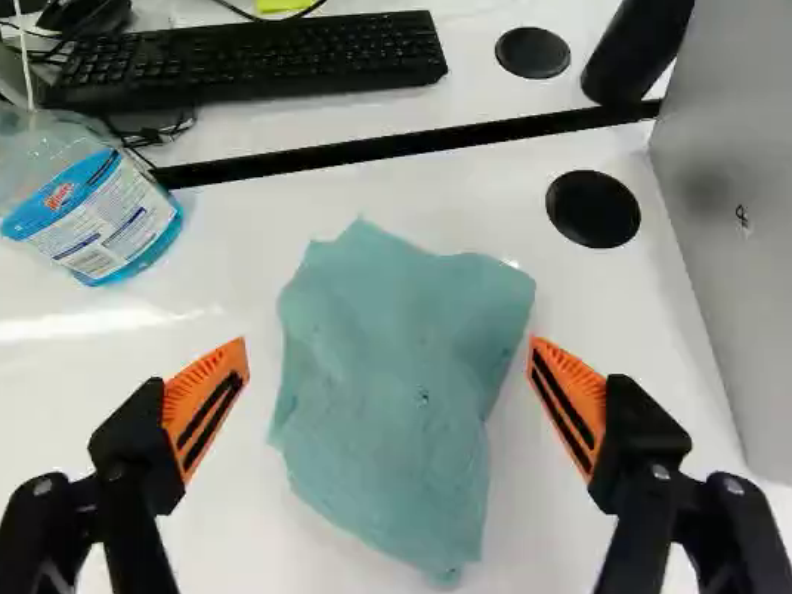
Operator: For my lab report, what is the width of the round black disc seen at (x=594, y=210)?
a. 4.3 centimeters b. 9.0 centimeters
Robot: b
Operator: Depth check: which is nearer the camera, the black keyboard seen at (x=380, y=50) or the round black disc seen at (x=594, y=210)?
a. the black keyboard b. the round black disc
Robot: b
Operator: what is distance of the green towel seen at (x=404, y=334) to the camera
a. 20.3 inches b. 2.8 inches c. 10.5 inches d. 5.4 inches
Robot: c
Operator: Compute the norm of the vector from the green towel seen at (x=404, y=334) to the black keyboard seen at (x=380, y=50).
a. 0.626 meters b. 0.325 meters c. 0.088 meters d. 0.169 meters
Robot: b
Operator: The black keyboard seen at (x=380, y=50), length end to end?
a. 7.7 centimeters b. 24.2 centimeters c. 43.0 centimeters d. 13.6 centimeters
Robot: c
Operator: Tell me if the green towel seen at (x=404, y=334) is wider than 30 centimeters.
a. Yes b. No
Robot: b
